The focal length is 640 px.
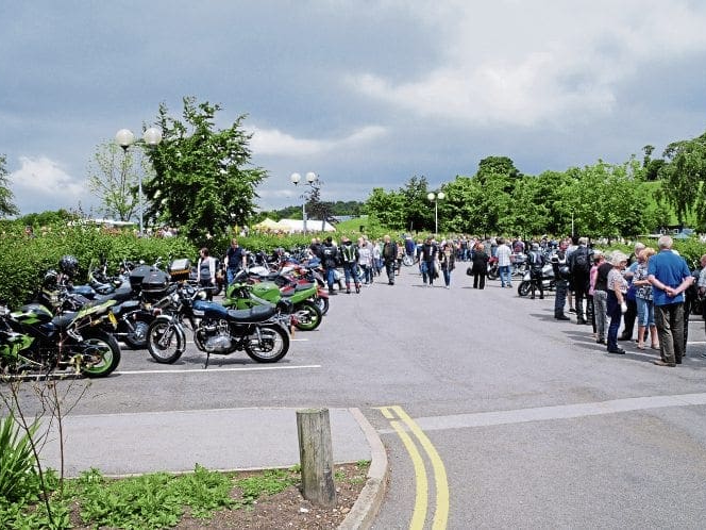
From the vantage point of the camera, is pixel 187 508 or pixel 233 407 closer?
pixel 187 508

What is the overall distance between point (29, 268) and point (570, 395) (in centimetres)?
874

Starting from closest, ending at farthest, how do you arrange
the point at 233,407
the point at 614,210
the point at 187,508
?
the point at 187,508 → the point at 233,407 → the point at 614,210

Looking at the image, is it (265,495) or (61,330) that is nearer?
(265,495)

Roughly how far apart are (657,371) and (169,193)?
1737cm

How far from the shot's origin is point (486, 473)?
5606 mm

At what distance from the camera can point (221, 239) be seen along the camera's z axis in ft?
76.6

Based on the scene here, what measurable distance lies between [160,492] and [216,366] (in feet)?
17.8

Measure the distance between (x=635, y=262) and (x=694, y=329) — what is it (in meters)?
2.53

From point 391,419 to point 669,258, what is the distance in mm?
5937

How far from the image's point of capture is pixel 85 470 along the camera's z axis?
5.44 m

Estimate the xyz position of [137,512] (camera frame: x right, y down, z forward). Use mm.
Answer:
(-1554, 1784, 4617)

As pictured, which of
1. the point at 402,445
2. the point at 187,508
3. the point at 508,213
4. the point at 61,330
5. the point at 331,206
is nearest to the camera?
the point at 187,508

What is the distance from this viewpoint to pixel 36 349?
30.6ft

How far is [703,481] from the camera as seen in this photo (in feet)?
17.6

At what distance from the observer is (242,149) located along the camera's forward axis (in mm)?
22937

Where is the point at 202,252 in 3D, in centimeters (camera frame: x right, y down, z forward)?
(-430, -35, 1828)

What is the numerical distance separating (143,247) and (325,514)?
45.8ft

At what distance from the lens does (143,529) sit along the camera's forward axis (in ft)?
14.3

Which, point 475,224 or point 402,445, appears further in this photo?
point 475,224

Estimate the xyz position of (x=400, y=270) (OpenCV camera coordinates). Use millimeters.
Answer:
(2600, 321, 35188)

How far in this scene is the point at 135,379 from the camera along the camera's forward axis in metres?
9.27

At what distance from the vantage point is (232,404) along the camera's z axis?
7887mm
